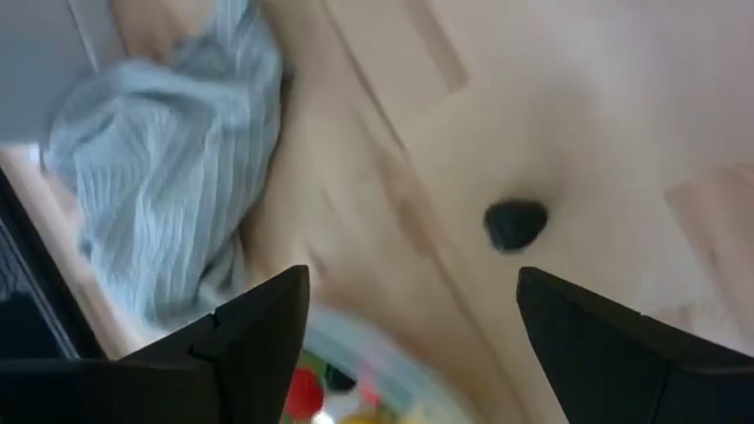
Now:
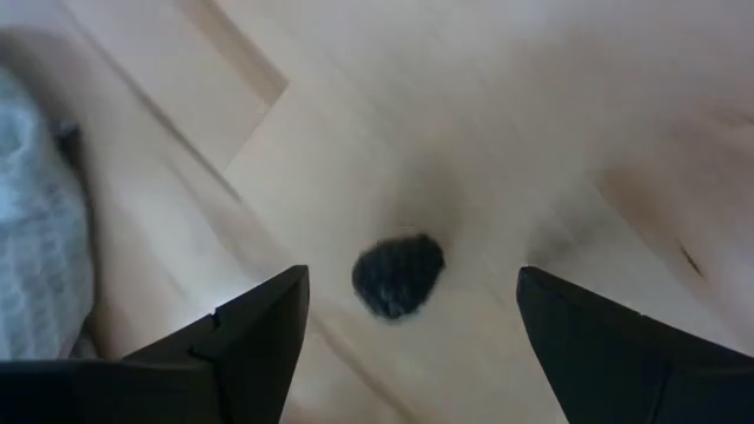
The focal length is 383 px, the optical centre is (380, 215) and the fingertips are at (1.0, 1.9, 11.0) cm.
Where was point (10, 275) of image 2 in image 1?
[228, 163]
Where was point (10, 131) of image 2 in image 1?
[259, 65]
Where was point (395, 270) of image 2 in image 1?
[519, 217]
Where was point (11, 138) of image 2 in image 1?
[258, 70]
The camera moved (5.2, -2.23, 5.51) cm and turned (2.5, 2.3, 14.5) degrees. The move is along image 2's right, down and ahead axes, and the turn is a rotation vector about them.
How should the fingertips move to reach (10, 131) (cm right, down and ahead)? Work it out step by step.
Match in image 1: (259, 65)
Lens distortion: small
Corrected for the turn = (259, 65) rotated by (-2.5, -2.3, -14.5) degrees = (212, 118)
Shift in x = 212 - 10 = 202 px
Pixels from centre = 212 - 380 = -168 px
Depth = (focal length × move right - pixels from centre × move ahead) / shift = (383 × 5.2 - (-168) × 5.51) / 202 = (1991.6 - (-925.68)) / 202 = 2917.28 / 202 = 14.4 cm
Right of the camera ≈ -14.1 cm
Down from the camera ≈ -3.2 cm
Offset = (right, down, depth) - fingertips = (-14.1, -3.2, 14.4) - (1.0, 1.9, 11.0) = (-15.1, -5.1, 3.4) cm
Would closing now pinch that exact spot? no
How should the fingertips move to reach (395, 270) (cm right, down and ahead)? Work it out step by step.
Match in image 1: (519, 217)
Lens distortion: small
Corrected for the turn = (519, 217) rotated by (-2.5, -2.3, -14.5) degrees = (500, 201)
Shift in x = 500 - 395 = 105 px
Pixels from centre = 500 - 380 = 120 px
Depth = (focal length × move right - pixels from centre × move ahead) / shift = (383 × 5.2 - 120 × 5.51) / 105 = (1991.6 - 661.2) / 105 = 1330.4 / 105 = 12.7 cm
Right of the camera = (x - centre x) × depth / focal length = (395 - 380) × 12.7 / 383 = 0.5 cm
Down from the camera = (y - centre y) × depth / focal length = (270 - 215) × 12.7 / 383 = 1.8 cm
Offset = (right, down, depth) - fingertips = (0.5, 1.8, 12.7) - (1.0, 1.9, 11.0) = (-0.5, -0.1, 1.7) cm
Would closing now pinch that exact spot? no
